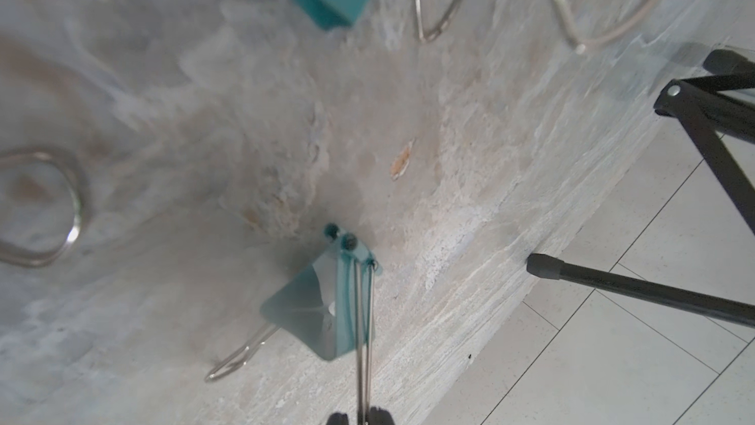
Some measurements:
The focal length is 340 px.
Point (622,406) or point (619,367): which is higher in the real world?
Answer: It's point (622,406).
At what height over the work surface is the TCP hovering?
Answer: I'd estimate 3.9 cm.
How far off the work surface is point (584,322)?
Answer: It's 5.8 cm up.
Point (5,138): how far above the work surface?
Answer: It's 0.0 cm up.
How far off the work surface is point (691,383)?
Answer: Its height is 16.3 cm.
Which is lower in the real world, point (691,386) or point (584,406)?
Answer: Point (584,406) is lower.
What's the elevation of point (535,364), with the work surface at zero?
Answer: It's 4.7 cm up.
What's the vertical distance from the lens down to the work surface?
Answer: It's 6.3 cm up.
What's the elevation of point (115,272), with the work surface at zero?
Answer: Its height is 0.0 cm.
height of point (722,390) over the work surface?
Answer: Its height is 18.3 cm.
